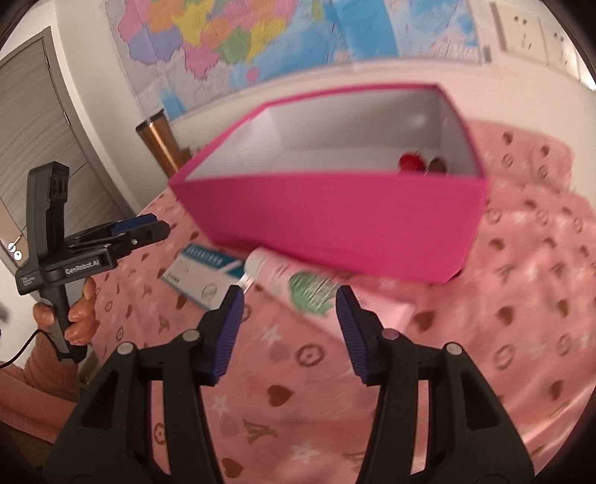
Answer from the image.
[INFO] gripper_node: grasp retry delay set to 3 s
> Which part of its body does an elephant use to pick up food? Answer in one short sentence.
An elephant picks up food with its trunk.
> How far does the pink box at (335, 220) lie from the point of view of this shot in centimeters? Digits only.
16.0
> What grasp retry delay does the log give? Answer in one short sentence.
The grasp retry delay is 3 s.
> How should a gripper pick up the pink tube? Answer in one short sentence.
Grip it gently around the middle so that it isn't squeezed hard enough to force out what's inside.
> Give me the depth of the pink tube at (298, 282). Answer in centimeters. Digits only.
18.0
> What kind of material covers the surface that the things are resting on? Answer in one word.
Cloth
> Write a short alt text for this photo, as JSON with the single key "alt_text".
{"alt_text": "A pink open box with a squeezable tube in front of it, a black gripper in the foreground and a colourful map on the wall."}
